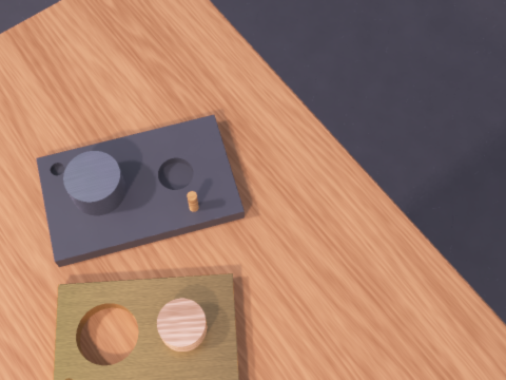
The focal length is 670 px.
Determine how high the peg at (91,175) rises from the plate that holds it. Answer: 0.026 meters.
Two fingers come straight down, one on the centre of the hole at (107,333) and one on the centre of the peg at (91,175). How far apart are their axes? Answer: 0.109 meters.
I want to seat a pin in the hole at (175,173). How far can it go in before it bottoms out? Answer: 0.008 meters.
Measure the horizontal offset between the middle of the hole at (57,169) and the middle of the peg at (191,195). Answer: 0.111 meters.
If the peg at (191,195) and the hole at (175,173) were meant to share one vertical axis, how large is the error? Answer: 0.032 meters.
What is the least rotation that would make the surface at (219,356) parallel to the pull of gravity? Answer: 90°.
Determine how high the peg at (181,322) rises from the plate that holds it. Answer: 0.017 meters.
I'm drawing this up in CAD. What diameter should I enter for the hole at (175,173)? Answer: 0.027 meters.
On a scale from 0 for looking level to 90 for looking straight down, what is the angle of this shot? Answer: 66°.
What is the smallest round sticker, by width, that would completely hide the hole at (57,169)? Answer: 0.011 meters.
